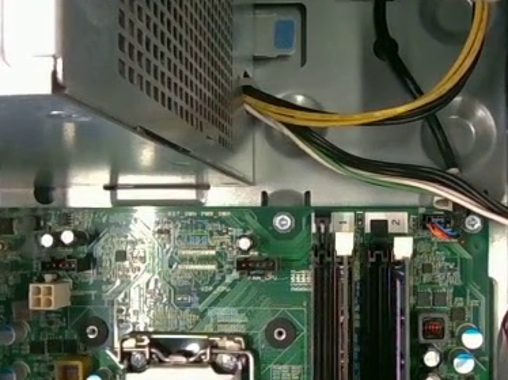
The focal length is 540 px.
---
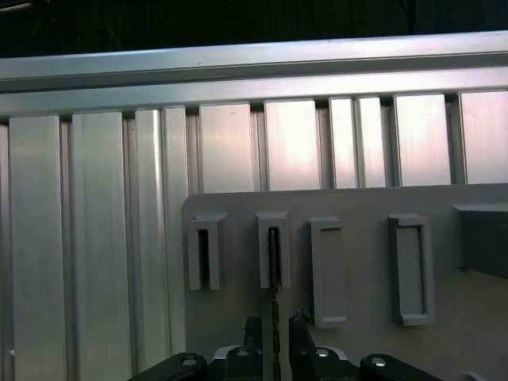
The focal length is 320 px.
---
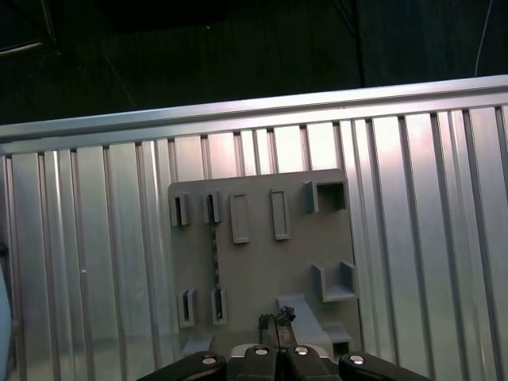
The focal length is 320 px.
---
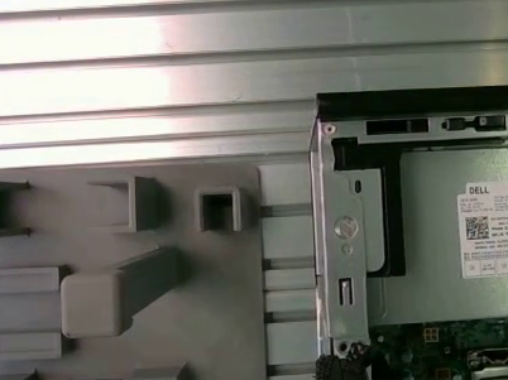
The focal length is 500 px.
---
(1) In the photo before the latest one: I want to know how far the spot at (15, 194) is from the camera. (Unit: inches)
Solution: 14.6 in
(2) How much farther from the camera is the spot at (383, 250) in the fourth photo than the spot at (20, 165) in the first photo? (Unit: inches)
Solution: 1.8 in
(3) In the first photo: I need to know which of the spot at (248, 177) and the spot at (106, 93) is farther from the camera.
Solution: the spot at (248, 177)
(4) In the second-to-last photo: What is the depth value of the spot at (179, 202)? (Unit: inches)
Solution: 13.8 in
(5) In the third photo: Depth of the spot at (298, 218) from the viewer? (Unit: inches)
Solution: 14.5 in
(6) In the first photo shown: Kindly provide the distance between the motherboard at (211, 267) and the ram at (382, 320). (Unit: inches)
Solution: 2.7 in
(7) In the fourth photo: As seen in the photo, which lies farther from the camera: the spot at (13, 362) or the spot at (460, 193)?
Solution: the spot at (13, 362)
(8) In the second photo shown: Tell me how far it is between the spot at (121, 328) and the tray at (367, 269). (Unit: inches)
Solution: 5.9 in
